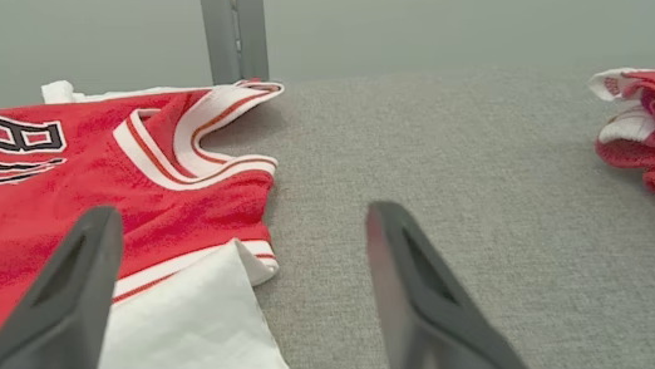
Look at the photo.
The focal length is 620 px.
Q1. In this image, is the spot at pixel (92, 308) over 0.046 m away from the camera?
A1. Yes

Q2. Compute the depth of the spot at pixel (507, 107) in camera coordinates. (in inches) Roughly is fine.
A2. ~16 in

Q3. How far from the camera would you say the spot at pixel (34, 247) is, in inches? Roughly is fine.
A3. ~11 in

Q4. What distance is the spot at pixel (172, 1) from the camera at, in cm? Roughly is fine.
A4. ~72 cm

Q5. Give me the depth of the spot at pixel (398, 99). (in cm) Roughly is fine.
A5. ~44 cm

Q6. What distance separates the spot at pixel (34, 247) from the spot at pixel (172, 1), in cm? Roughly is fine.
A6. ~51 cm

